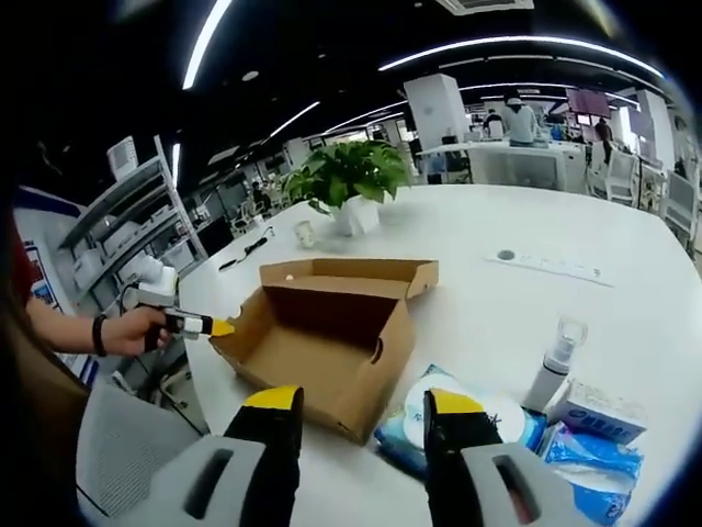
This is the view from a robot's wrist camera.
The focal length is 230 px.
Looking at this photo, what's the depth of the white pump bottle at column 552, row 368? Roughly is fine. 134 millimetres
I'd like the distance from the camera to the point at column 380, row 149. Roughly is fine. 587 millimetres
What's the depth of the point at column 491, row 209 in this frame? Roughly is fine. 622 millimetres
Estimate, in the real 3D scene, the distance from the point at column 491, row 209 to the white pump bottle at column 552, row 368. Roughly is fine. 626 millimetres
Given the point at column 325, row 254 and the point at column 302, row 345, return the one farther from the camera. The point at column 325, row 254
